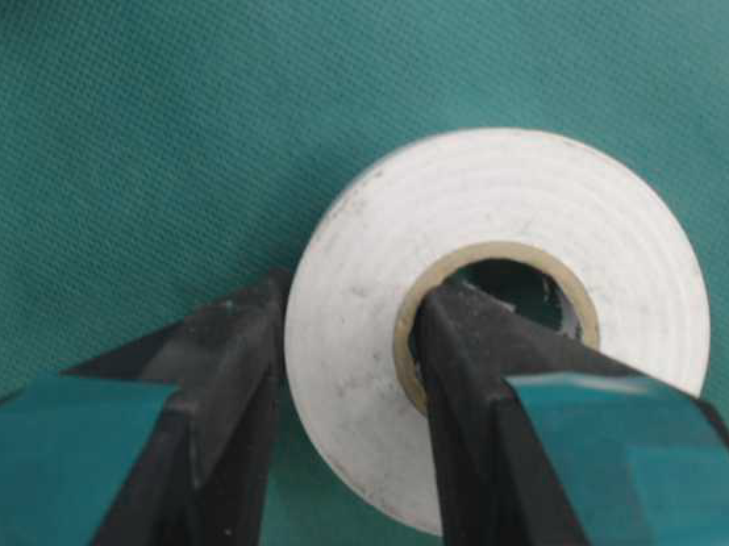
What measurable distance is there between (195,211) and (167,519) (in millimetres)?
91

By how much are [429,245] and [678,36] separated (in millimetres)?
65

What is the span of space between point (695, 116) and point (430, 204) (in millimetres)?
60

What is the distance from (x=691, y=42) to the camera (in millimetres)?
154

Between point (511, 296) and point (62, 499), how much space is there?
0.10 m

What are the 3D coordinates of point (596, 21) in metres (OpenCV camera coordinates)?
(0.042, -0.046, 0.153)

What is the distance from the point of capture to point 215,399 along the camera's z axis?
0.303 feet

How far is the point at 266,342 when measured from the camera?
0.13 m

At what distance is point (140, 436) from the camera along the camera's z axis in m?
0.08

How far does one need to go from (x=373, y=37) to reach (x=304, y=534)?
10.0 cm

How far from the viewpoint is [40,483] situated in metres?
0.07

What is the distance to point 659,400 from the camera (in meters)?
0.09

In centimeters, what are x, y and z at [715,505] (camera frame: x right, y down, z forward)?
(2.9, 1.9, 7.0)

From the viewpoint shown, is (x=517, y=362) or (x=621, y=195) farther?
(x=621, y=195)

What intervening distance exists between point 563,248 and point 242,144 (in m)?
0.06

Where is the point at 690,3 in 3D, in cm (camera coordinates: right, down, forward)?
(5.9, -4.9, 15.3)

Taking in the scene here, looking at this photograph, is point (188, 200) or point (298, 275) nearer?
point (298, 275)

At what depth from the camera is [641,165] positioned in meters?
0.16

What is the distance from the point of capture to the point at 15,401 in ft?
0.28

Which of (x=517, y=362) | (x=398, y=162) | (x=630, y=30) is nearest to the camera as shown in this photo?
(x=517, y=362)

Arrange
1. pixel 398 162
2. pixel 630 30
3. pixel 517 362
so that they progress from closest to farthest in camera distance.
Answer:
pixel 517 362 → pixel 398 162 → pixel 630 30

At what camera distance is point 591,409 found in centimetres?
8.4

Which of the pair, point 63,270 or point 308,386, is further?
point 63,270
